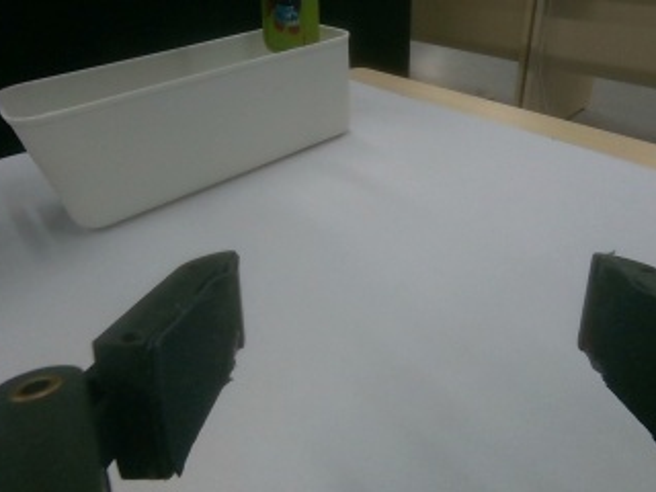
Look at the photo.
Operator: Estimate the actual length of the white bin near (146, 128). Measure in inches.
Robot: Around 10.2 in.
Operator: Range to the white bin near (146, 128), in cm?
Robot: Around 32.7 cm.
